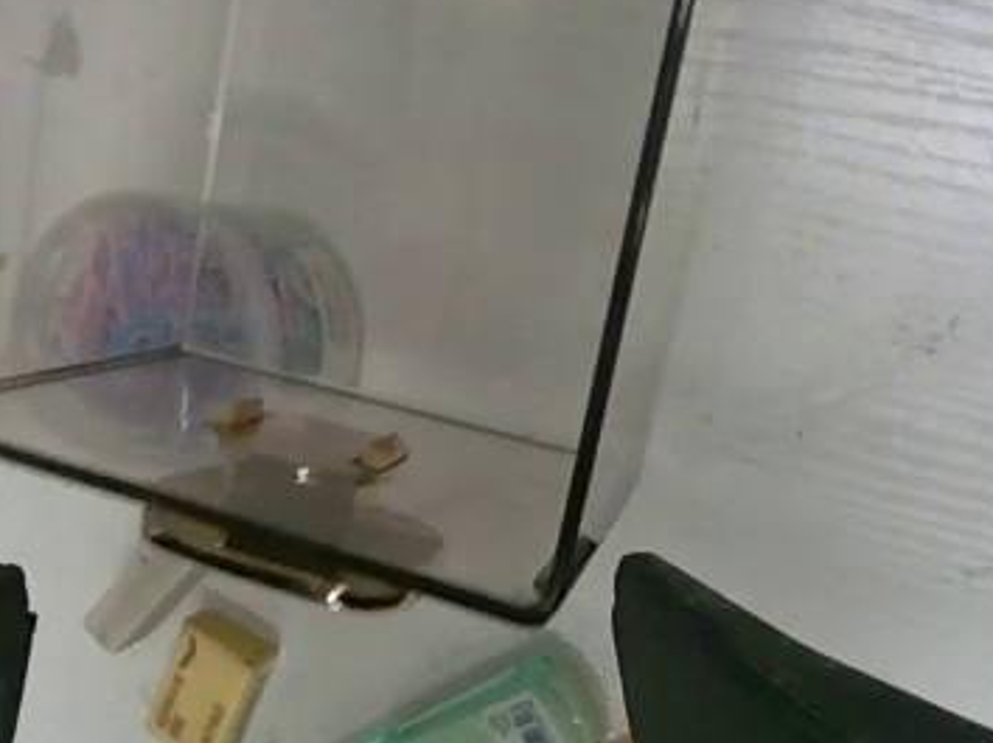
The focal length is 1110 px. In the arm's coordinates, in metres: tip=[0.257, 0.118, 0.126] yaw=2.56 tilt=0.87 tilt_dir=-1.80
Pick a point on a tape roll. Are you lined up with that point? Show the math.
Tape roll: pixel (186, 290)
Spot straight below the gripper: (518, 489)
Gap right in the picture ≈ -0.081 m
Gap up in the picture ≈ 0.047 m
Picture right, in the arm's axes = (cos(yaw), sin(yaw)) = (cos(2.56), sin(2.56)) = (-0.836, 0.549)
Picture up, in the arm's axes = (-sin(yaw), cos(yaw)) = (-0.549, -0.836)
Move = gap right · picture right + gap up · picture up = -0.081 · (-0.836, 0.549) + 0.047 · (-0.549, -0.836) = (0.042, -0.084) m
Goal = tip + move = (0.257, 0.118) + (0.042, -0.084) = (0.299, 0.034) m
Distance to move = √(0.042² + (-0.084)²) = 0.094 m
Lined up (within 0.02 m)? 0.094 ≥ 0.02, so no
